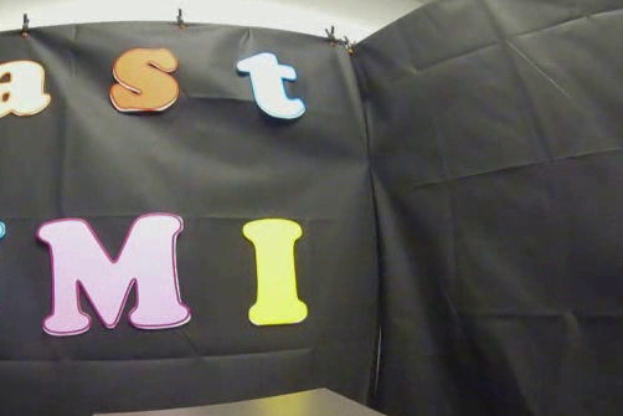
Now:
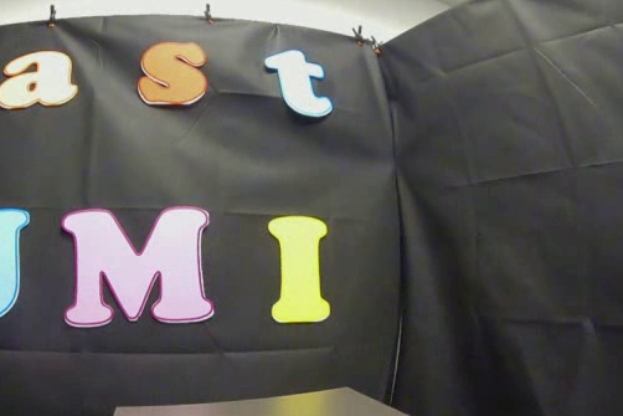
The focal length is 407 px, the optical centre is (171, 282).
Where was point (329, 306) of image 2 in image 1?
[306, 307]
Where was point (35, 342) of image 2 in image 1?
[15, 351]
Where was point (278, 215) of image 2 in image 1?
[252, 218]
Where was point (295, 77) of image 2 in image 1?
[268, 80]
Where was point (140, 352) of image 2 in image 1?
[120, 358]
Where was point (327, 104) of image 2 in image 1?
[299, 106]
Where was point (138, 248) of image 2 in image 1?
[113, 256]
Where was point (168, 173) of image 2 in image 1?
[141, 180]
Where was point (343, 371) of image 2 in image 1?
[323, 372]
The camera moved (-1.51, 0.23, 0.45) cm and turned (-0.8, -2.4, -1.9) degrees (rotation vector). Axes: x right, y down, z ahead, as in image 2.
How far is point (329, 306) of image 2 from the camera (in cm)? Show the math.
Match in image 1: (306, 307)
Lens distortion: too large to triangulate
Estimated depth ≈ 97.6 cm
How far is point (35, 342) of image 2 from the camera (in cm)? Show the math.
Match in image 1: (15, 351)
Lens distortion: too large to triangulate
Estimated depth ≈ 90.9 cm
